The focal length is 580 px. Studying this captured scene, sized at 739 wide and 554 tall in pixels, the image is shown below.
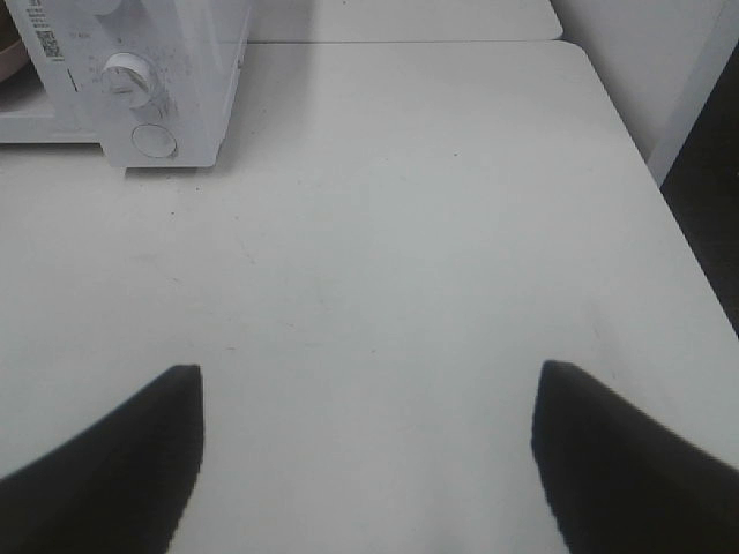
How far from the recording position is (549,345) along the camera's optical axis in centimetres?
40.7

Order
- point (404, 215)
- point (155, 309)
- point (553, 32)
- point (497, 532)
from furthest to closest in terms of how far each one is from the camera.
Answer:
1. point (553, 32)
2. point (404, 215)
3. point (155, 309)
4. point (497, 532)

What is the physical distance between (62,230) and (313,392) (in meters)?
0.265

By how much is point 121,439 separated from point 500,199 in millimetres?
458

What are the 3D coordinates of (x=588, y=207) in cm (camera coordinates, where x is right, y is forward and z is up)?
(19.0, 50.4, 4.2)

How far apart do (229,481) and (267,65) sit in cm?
47.1

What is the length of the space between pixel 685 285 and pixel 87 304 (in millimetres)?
452

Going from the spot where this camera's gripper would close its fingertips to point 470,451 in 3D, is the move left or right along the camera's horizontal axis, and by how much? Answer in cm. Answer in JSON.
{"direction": "right", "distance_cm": 6.2}

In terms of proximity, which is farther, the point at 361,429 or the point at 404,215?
the point at 404,215

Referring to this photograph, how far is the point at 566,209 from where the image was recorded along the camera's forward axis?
1.645 ft

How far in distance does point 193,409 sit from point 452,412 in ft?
0.931

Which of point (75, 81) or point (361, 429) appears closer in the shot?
point (361, 429)

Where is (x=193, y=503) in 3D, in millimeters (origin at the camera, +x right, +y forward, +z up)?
(-102, 338, -145)

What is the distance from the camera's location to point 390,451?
1.163ft

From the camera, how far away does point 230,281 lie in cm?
44.7

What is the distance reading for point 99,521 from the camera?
0.248 ft

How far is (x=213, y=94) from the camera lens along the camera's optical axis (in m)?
0.499

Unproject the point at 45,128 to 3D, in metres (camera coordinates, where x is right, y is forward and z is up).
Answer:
(-0.266, 0.480, 0.104)

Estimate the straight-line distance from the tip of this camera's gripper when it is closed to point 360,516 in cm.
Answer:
24.0

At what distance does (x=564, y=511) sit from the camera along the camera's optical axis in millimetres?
107

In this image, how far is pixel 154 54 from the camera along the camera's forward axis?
16.97 inches

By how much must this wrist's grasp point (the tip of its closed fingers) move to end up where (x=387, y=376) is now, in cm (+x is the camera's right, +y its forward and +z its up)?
(1.2, 26.9, -5.1)

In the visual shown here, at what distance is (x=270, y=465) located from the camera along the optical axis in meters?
0.351

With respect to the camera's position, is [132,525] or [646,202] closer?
[132,525]

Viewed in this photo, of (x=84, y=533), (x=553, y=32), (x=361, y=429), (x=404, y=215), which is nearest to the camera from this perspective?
(x=84, y=533)

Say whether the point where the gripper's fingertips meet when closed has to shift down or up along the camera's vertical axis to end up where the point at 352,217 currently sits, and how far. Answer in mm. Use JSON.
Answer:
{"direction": "up", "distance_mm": 63}

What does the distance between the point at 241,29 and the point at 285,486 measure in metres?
0.493
